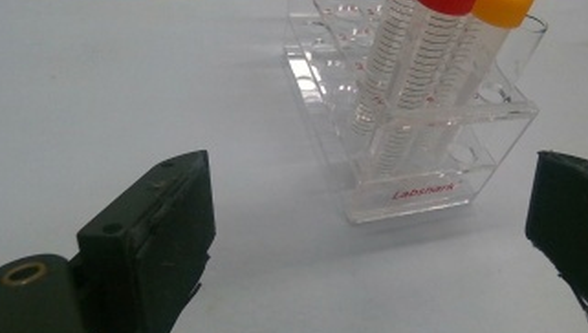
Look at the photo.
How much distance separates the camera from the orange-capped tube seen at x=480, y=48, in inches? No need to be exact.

The camera is separated from the orange-capped tube seen at x=480, y=48 by 6 in.

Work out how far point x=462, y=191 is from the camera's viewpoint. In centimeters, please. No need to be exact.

Looking through the camera, point x=462, y=191 is about 21 cm away.

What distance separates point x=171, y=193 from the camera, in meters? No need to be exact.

The camera sees point x=171, y=193 at a depth of 0.08 m.

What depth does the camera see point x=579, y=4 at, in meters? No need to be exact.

The z-distance from the camera to point x=579, y=4 is 0.43 m.

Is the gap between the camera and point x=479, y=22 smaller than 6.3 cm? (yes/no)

no

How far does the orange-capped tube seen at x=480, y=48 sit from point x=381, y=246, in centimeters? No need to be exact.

The orange-capped tube seen at x=480, y=48 lies at a distance from point x=381, y=246 of about 10 cm.

